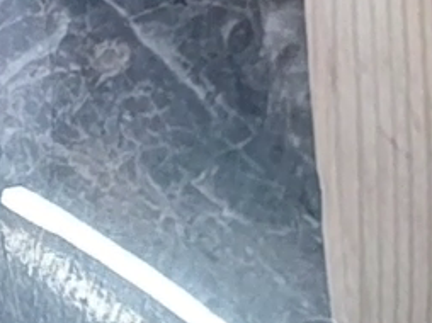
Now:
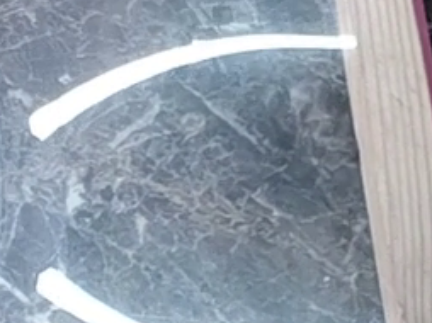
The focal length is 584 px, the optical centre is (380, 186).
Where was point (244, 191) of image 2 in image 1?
[180, 172]
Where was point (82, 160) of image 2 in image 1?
out of view
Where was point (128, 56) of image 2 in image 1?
out of view
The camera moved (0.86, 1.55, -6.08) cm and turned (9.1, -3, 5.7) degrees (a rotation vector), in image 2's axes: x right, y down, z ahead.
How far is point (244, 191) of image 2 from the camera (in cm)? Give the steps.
Match in image 1: (180, 172)
Lens distortion: too large to triangulate
Depth ≈ 16.2 cm
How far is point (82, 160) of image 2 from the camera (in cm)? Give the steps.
Match in image 1: out of view, so can't triangulate
Depth ≈ 17.7 cm
